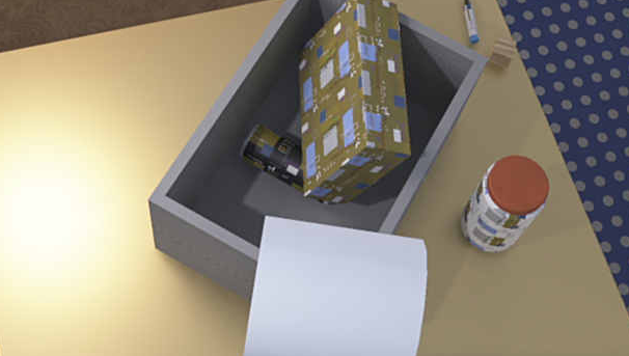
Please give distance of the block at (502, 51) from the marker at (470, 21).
Roughly 0.07 m in a straight line.

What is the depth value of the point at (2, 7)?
About 1.93 m.

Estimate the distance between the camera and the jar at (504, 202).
The camera is 1.23 m from the jar at (504, 202).

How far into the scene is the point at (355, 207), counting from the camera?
I'd say 1.37 m.

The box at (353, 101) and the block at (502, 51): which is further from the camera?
Looks like the block.

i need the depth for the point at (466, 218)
It's roughly 1.34 m from the lens.

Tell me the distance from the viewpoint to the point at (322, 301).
Approximately 0.51 m.

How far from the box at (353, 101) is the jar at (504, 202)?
The distance is about 0.22 m.

